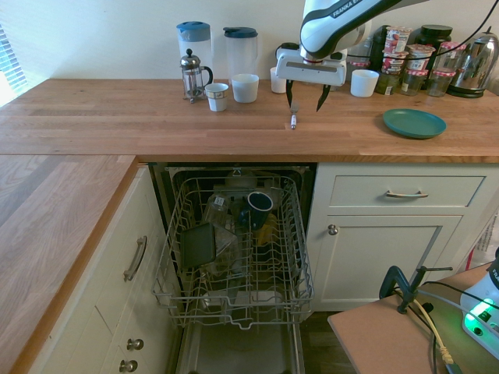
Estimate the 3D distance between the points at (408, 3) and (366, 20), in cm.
7.3
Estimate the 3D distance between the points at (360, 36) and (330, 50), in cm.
9.5
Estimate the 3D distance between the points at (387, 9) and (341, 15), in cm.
8.6
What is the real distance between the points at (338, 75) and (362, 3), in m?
0.292
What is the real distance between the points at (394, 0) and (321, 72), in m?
0.328
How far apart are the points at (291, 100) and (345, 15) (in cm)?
36.2
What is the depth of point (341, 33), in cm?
62.9
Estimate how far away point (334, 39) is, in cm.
64.6
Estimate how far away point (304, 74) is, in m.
0.880
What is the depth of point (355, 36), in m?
0.698
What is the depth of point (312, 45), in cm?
67.8
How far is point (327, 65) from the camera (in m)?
0.851
